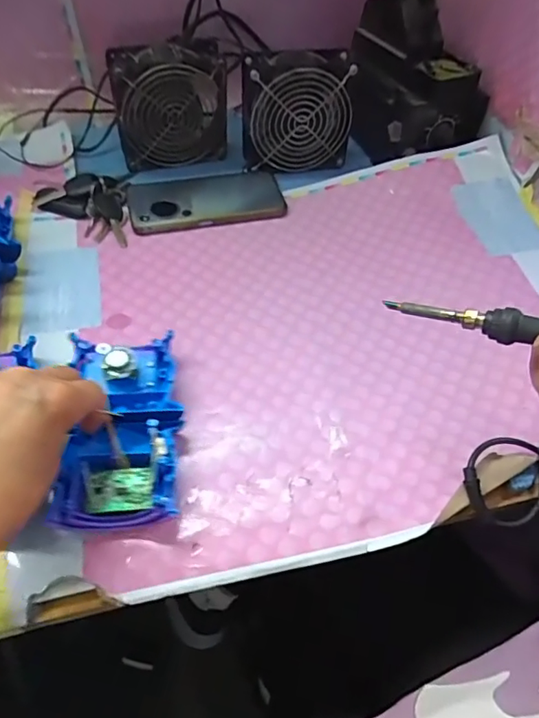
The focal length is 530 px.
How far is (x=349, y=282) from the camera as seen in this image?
521mm

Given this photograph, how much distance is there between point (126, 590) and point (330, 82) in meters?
0.515

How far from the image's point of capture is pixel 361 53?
0.621 m

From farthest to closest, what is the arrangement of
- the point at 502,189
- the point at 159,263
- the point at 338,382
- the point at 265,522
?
the point at 502,189 > the point at 159,263 > the point at 338,382 > the point at 265,522

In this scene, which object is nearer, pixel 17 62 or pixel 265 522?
pixel 265 522

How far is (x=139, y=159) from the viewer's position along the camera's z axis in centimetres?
60.3

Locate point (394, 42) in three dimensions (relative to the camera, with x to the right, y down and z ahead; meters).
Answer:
(0.140, -0.353, 0.591)

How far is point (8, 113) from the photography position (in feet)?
2.092

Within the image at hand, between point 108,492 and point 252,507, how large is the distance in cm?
10.2

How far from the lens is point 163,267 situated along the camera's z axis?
51.7cm

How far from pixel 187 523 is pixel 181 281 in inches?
9.39

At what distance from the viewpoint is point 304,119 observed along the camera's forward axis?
577 mm

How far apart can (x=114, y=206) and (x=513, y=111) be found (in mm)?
443

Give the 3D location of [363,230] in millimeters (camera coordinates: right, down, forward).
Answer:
(102, -139, 570)

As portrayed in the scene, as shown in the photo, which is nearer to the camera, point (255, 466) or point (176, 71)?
point (255, 466)

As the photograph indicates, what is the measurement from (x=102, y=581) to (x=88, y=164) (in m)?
0.465

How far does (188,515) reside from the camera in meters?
0.374

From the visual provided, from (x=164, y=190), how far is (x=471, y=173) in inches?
13.52

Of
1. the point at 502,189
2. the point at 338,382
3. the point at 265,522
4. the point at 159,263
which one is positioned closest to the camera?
the point at 265,522

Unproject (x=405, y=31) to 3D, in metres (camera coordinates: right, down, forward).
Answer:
(0.148, -0.355, 0.574)

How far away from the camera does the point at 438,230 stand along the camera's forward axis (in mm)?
558

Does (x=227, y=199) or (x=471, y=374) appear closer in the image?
(x=471, y=374)

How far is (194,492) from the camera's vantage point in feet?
1.271
